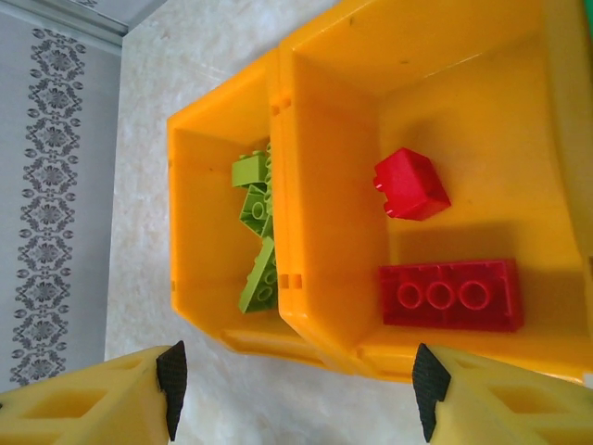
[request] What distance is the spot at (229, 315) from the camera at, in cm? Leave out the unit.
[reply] 27.9
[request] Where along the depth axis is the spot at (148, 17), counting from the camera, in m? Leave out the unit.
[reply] 0.494
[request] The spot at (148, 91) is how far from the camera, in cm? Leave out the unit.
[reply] 48.6
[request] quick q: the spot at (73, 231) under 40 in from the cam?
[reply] yep
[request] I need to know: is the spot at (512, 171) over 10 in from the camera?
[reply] nope
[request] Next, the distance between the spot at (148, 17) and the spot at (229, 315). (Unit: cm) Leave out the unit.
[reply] 44.2
